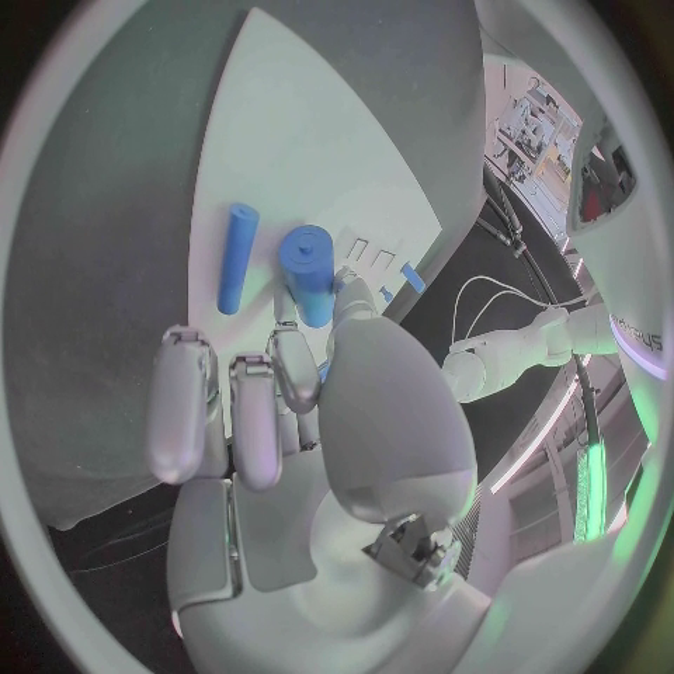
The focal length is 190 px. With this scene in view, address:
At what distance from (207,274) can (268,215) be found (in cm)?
4.4

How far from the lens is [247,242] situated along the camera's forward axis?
0.080 m

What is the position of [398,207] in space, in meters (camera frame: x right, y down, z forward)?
(0.070, -0.107, 0.171)

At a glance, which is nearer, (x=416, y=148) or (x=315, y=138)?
(x=315, y=138)

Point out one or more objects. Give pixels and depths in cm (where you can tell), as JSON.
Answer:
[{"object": "thinner blue rod", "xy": [236, 256], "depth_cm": 8.1}, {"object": "short blue cylinder", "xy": [309, 271]}]

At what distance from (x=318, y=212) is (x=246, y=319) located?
8.2cm

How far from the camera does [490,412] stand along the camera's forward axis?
81.6cm

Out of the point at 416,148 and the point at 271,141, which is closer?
the point at 271,141

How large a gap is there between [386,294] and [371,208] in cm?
14.0

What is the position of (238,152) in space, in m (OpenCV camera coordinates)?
(-0.040, -0.064, 0.061)

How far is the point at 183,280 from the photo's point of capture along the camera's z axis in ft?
0.279

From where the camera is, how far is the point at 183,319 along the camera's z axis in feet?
0.328

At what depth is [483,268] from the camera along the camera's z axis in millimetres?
603

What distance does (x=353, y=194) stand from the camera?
123mm

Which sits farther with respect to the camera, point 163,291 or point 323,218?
point 323,218

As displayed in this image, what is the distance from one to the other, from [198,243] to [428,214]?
277mm

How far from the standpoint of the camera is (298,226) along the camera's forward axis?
0.113m

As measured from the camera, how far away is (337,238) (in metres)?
0.145
